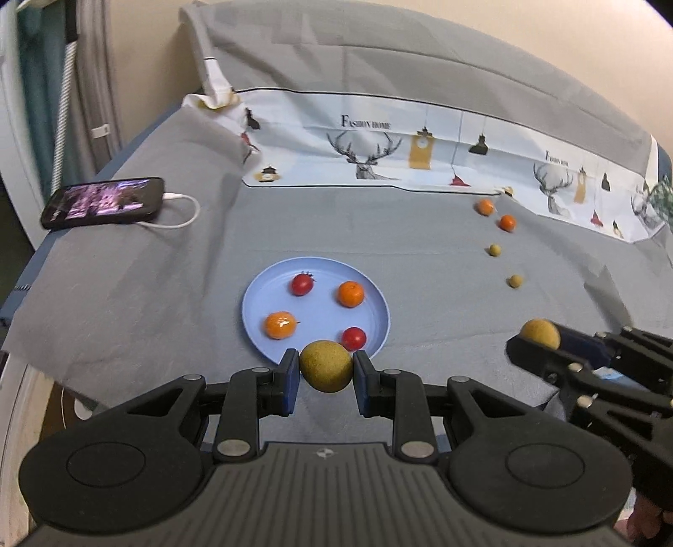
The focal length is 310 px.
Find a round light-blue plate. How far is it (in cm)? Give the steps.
Position in the image: (319, 312)
Edges: (242, 313), (386, 303)
Apparent size = √((386 - 242)² + (313 - 303)²) = 144 px
True size ≈ 20.2 cm
Distance = focal length × true size / apparent size = 310 × 20.2 / 144 = 43.5 cm
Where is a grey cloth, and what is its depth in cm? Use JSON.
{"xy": [286, 44], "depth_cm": 56.8}
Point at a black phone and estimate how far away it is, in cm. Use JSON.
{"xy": [125, 200], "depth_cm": 30.2}
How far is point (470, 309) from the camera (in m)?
0.489
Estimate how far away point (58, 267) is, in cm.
22.5
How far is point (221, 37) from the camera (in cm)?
53.5
